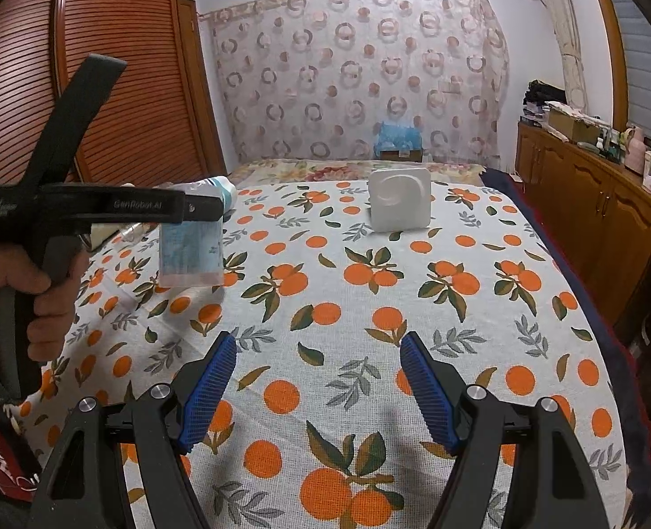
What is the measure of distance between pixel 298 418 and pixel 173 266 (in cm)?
13.9

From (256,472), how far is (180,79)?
1.539 m

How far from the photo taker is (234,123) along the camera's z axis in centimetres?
207.8

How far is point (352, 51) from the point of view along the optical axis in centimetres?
157.2

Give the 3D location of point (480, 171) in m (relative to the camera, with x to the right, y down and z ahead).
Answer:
(0.785, -0.467, 1.174)

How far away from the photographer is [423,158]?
1.908 m

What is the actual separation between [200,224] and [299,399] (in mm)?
141

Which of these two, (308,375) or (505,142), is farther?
(505,142)

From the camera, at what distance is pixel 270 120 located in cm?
201.4

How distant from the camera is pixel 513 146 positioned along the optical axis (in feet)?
5.412

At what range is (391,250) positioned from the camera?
246 millimetres

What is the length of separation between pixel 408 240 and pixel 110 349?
29.6 centimetres

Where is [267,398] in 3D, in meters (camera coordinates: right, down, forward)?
(-0.033, 0.077, 0.142)

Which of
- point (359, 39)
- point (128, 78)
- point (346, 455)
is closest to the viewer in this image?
point (346, 455)

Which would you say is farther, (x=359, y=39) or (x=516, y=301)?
(x=359, y=39)

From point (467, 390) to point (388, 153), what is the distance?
6.450 feet

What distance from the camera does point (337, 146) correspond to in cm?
205.2

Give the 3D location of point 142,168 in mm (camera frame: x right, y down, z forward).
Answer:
(-763, -404, 914)

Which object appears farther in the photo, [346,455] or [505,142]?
[505,142]

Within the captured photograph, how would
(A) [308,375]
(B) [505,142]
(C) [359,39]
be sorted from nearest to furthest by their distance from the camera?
1. (A) [308,375]
2. (C) [359,39]
3. (B) [505,142]

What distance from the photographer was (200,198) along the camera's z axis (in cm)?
17.6

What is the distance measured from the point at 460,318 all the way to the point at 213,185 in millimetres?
315

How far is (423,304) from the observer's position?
18.8 cm
